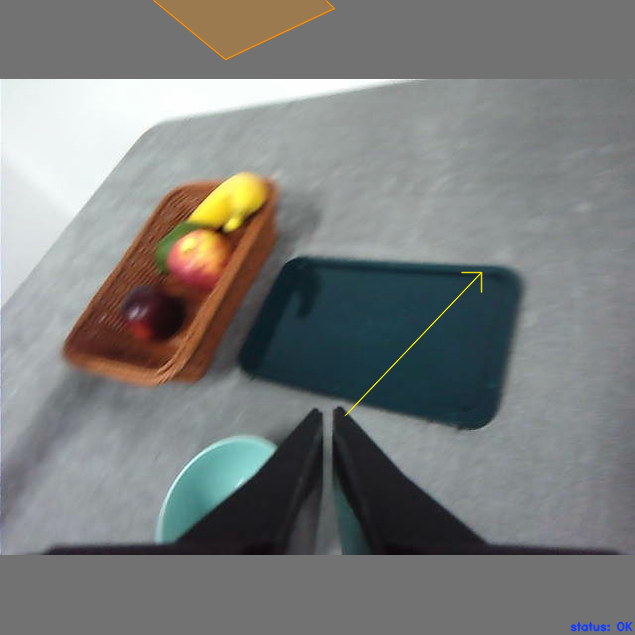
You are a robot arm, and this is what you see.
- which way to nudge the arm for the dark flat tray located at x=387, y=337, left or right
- Right
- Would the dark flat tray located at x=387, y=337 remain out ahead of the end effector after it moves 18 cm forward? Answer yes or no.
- Yes
